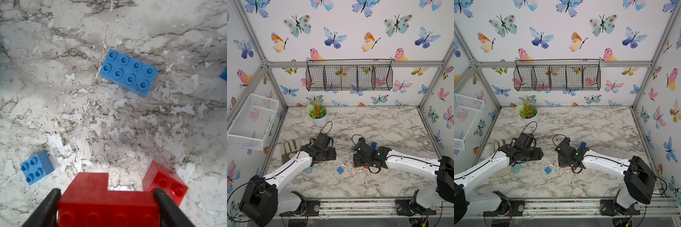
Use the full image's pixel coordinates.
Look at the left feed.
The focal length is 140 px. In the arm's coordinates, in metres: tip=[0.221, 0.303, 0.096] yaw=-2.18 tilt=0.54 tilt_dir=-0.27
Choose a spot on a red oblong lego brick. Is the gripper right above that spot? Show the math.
Red oblong lego brick: at (106, 209)
Spot straight below the gripper: (104, 198)
Offset right in the picture ≈ 0.006 m
Offset up in the picture ≈ 0.007 m (as if seen from straight overhead; perspective puts the point's pixel below the landing spot)
Picture right, in the arm's axes = (cos(yaw), sin(yaw)) = (cos(-2.18), sin(-2.18)) = (-0.572, -0.820)
Picture up, in the arm's axes = (-sin(yaw), cos(yaw)) = (0.820, -0.572)
Move = offset right × picture right + offset up × picture up = 0.006 × (-0.572, -0.820) + 0.007 × (0.820, -0.572) = (0.002, -0.009) m
Target = tip + move = (0.221, 0.303) + (0.002, -0.009) = (0.223, 0.294) m
Length of the move = √(0.002² + (-0.009)²) = 0.009 m
Lined up (within 0.02 m)? 0.009 < 0.02, so yes
